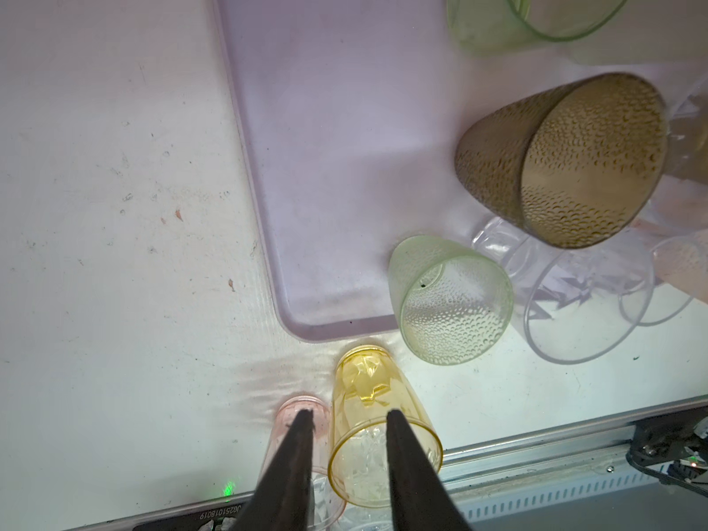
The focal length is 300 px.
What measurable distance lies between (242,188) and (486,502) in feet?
1.482

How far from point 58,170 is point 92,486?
0.977 ft

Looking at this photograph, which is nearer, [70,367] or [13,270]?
[13,270]

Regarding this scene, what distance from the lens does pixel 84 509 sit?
0.308m

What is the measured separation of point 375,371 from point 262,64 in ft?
0.743

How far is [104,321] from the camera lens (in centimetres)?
24.0

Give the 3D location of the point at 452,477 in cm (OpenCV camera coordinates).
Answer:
(11.8, 23.9, 36.3)

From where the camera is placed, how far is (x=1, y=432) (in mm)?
264

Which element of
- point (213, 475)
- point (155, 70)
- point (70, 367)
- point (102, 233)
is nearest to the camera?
point (155, 70)

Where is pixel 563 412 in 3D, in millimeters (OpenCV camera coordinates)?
(241, 159, 350)

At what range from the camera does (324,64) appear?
195mm

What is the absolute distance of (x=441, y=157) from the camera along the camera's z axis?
0.742 ft

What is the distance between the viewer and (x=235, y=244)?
230 millimetres

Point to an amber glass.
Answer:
(363, 381)

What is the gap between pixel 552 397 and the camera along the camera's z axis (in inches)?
13.31

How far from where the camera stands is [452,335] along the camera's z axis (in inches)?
7.72

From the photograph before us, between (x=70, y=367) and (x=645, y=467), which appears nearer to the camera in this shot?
(x=70, y=367)

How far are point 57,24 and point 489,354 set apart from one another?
0.406 m

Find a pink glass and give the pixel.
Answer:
(321, 418)
